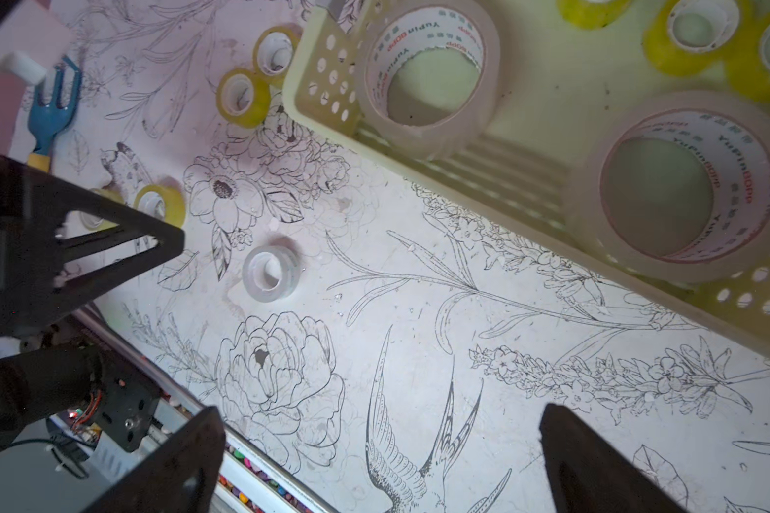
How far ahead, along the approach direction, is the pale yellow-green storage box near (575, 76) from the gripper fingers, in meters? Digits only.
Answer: 0.196
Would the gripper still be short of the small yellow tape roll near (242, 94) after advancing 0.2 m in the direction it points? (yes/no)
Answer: Yes
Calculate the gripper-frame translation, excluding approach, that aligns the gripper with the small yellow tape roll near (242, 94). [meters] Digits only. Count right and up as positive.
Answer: [-0.134, 0.062]
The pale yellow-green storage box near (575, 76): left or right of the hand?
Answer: right
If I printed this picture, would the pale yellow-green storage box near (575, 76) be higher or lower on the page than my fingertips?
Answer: Higher
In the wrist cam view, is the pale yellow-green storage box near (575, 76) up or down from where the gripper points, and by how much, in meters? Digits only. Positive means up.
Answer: 0.079
